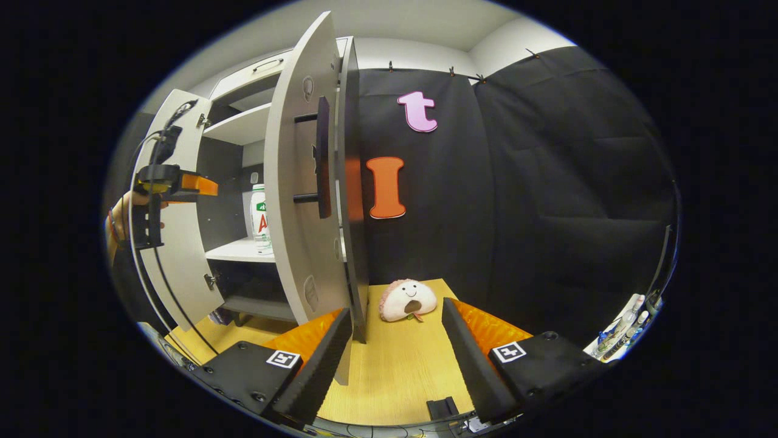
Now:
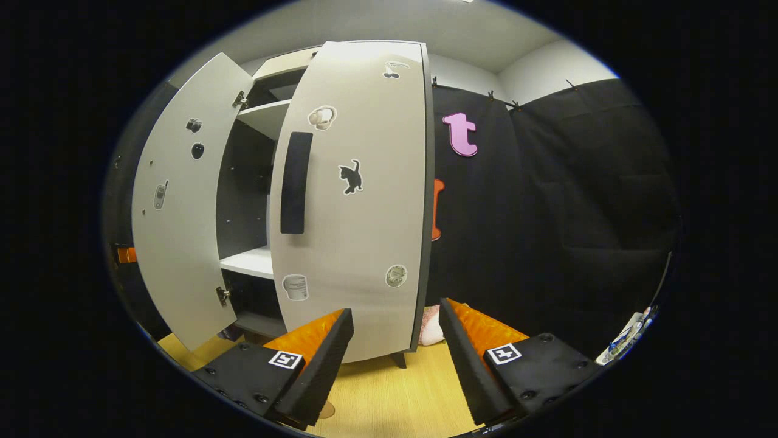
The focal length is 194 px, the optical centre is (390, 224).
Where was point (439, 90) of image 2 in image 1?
[396, 73]
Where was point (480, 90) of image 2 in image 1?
[442, 68]
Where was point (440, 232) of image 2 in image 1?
[405, 208]
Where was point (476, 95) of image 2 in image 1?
[436, 73]
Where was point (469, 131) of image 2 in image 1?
[427, 108]
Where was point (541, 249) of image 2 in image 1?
[516, 220]
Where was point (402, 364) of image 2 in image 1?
[363, 340]
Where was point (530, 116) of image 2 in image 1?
[494, 87]
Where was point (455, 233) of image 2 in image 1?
[420, 208]
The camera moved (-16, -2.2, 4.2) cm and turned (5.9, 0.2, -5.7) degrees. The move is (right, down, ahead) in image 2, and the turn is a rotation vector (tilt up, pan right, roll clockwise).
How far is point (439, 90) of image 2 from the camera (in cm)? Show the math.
Same point in image 1: (396, 73)
Lens distortion: too large to triangulate
Estimated depth ≈ 83.3 cm
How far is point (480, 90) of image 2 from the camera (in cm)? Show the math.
Same point in image 1: (442, 68)
Lens distortion: too large to triangulate
Estimated depth ≈ 91.5 cm
